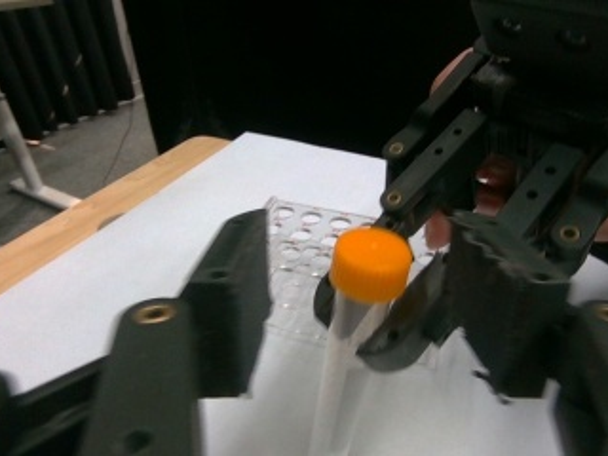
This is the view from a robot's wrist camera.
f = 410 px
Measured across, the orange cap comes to 19 mm.
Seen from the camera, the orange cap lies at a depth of 106 mm.
